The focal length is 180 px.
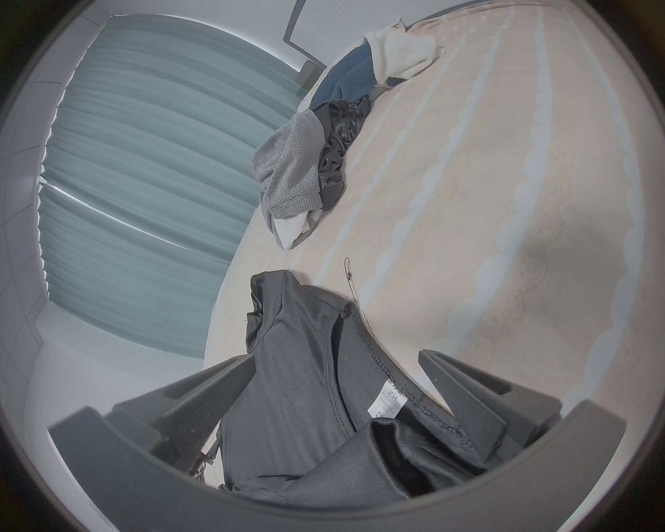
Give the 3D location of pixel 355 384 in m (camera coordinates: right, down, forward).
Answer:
(0.019, 0.094, 0.126)

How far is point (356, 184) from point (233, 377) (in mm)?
237

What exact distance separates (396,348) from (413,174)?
0.510 ft

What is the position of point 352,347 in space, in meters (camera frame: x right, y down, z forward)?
(0.017, 0.068, 0.142)

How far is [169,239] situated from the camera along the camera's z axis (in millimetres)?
1158

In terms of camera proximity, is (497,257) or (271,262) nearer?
(497,257)

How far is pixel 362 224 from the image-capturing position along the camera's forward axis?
0.189m

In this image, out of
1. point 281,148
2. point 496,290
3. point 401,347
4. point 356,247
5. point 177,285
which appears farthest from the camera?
point 177,285

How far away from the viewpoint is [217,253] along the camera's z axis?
1.412 m

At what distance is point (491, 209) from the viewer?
0.090 m

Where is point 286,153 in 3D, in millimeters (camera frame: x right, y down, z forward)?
(-65, -160, 226)

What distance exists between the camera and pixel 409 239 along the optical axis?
0.450 ft

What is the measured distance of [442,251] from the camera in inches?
4.40

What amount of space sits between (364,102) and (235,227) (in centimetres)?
141.0

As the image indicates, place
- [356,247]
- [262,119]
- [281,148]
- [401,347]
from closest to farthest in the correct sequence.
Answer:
[401,347] → [356,247] → [281,148] → [262,119]

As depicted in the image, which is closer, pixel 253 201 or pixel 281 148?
pixel 281 148

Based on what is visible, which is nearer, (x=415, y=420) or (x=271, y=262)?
(x=415, y=420)

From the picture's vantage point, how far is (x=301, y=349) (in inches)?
7.46

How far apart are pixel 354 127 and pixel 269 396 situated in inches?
18.27

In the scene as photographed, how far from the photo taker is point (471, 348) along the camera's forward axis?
0.079 meters

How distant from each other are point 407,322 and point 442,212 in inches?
3.36

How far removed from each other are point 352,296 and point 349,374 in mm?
69

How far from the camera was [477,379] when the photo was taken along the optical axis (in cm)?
5.1
